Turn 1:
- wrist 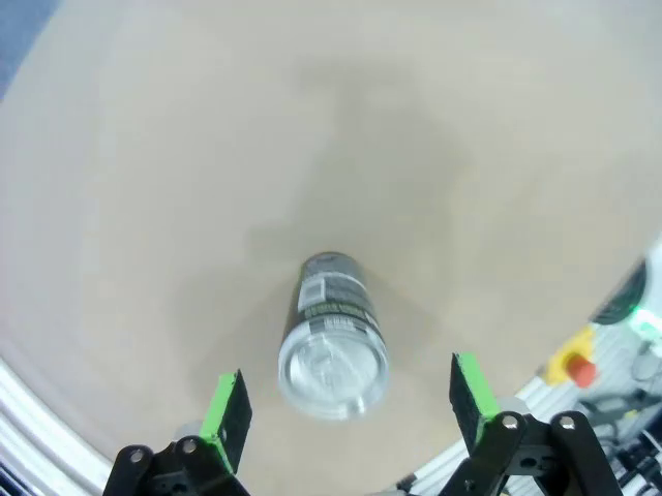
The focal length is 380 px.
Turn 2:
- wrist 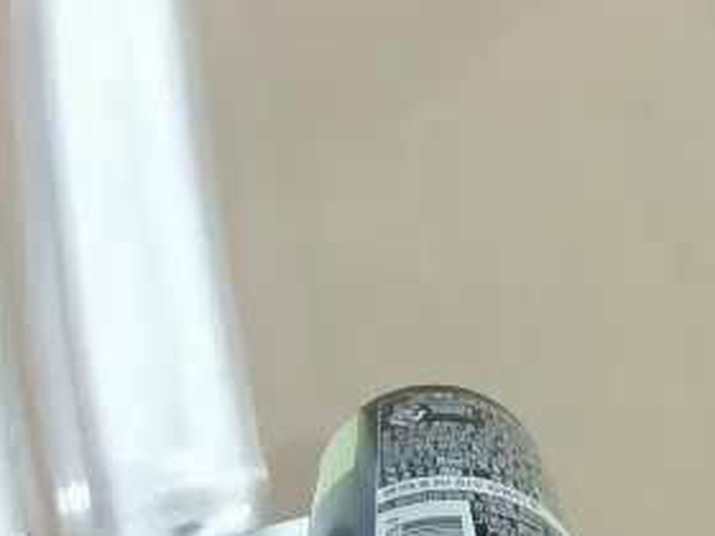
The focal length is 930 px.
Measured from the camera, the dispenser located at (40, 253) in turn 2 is 0.455 metres away.
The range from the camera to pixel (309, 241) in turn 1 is 0.291 metres.
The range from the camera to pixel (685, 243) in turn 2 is 0.510 metres.
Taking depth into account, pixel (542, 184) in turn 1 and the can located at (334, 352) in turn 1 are 0.233 metres apart.
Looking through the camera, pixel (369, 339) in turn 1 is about 0.170 metres away.
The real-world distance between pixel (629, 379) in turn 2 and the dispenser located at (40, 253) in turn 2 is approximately 0.317 metres.
